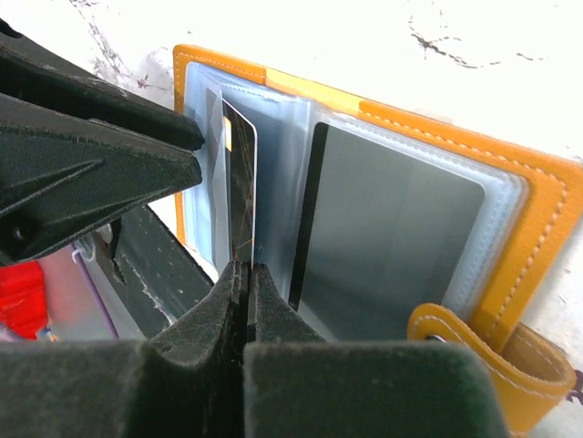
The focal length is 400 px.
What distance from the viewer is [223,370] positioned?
6.7cm

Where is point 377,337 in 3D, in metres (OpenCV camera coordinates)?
(0.027, 0.038, 0.127)

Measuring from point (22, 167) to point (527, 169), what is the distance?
0.15 metres

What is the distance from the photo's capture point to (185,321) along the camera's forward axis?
3.44 inches

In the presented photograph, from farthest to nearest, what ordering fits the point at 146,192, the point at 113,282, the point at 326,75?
the point at 113,282 → the point at 146,192 → the point at 326,75

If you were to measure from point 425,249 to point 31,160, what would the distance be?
128mm

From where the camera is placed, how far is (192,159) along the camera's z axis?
14.9 centimetres

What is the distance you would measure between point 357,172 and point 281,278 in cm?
5.5

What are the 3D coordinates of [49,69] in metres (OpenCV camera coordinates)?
(-0.089, -0.055, 0.138)

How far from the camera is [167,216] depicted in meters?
0.23

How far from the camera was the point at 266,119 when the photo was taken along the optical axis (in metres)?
0.14

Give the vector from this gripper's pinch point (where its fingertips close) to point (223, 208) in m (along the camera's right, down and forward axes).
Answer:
(-0.013, -0.024, 0.013)

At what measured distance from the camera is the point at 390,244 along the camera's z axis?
0.12m

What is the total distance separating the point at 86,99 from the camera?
148 millimetres

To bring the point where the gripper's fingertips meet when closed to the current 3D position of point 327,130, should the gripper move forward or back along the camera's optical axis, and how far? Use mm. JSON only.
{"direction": "back", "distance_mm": 27}

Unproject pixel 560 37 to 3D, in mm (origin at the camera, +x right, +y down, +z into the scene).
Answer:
(54, -36, 83)

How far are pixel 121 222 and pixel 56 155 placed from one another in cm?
17.5

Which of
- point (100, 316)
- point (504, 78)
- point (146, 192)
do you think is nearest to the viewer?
point (504, 78)

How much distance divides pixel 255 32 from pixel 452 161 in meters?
0.09

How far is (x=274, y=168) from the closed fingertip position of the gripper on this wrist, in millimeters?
40

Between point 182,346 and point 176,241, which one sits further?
point 176,241

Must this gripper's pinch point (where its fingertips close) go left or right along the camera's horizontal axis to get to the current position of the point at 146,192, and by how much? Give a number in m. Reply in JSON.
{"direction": "left", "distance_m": 0.041}

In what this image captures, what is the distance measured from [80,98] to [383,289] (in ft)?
0.43

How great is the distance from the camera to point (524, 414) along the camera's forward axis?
3.61 inches

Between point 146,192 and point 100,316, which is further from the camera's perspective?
point 100,316

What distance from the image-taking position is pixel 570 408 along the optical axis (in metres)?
0.10

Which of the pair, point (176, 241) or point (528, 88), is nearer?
point (528, 88)
